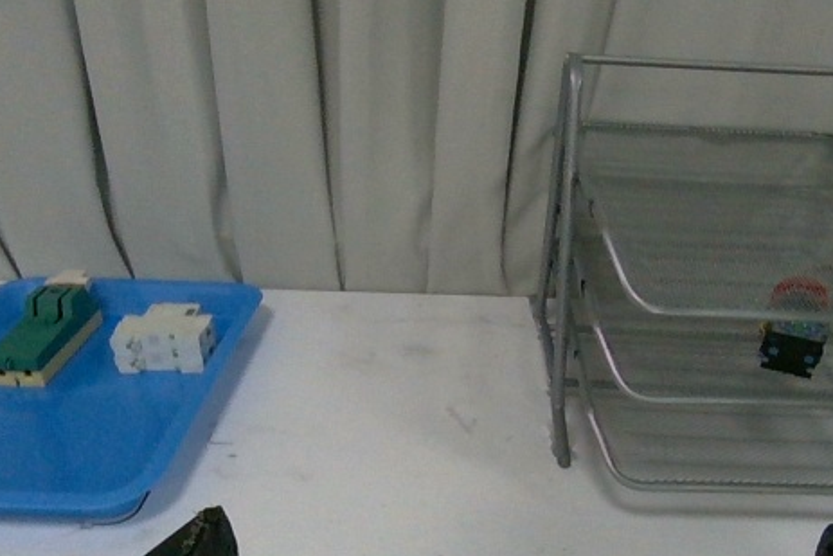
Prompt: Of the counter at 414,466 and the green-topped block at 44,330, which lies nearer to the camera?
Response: The counter.

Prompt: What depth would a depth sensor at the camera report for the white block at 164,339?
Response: 608 mm.

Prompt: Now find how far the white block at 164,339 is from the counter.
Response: 251 mm.

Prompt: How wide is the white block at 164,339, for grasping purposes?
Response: 86 mm.

